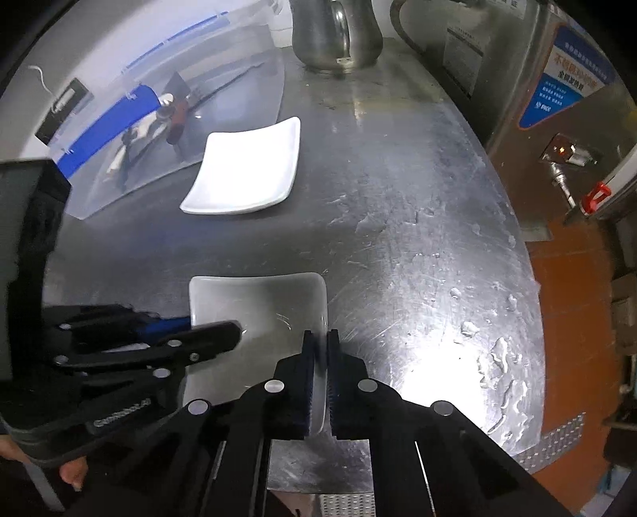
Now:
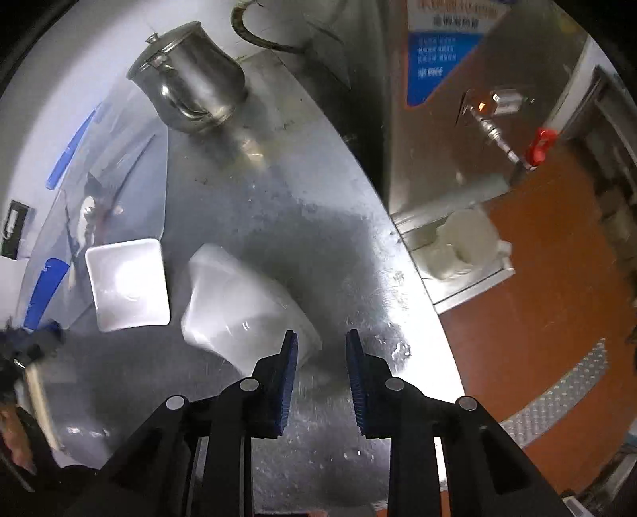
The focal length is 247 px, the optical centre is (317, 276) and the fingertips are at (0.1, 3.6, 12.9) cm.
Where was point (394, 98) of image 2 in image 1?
[511, 115]
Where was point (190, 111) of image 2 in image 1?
[347, 44]
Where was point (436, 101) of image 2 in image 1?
[536, 131]
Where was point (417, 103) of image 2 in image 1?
[524, 126]
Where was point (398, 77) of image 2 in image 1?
[521, 100]
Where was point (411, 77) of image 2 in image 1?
[530, 104]
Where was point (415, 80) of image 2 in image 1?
[532, 108]
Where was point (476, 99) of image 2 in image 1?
[561, 142]
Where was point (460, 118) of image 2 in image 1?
[544, 153]
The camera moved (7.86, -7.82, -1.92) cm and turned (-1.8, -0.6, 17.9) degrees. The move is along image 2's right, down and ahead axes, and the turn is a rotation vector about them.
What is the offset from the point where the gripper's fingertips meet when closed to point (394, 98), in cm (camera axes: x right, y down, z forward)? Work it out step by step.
Match in image 1: (511, 115)
Lens distortion: too large to triangulate
Depth by eye ≈ 16.9 cm
Right of the camera ≈ 6.9 cm
Down from the camera ≈ -15.8 cm
From the fingertips = (right, down, depth) − fingertips = (6.9, -15.8, 16.9) − (0.1, 3.6, 12.9) = (6.8, -19.4, 4.0) cm
Between the fingers? no
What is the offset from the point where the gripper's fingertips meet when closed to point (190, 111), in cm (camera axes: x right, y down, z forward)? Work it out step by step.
Match in image 1: (347, 44)
Lens distortion: too large to triangulate
Depth by eye ≈ 19.8 cm
Right of the camera ≈ -13.8 cm
Down from the camera ≈ -18.1 cm
From the fingertips = (right, down, depth) − fingertips = (-13.8, -18.1, 19.8) − (0.1, 3.6, 12.9) = (-13.9, -21.7, 6.9) cm
Between the fingers? no
